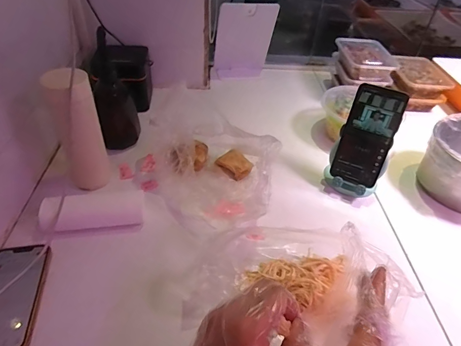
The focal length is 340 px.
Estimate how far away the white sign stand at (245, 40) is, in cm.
90.4
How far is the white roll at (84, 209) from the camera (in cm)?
51.8
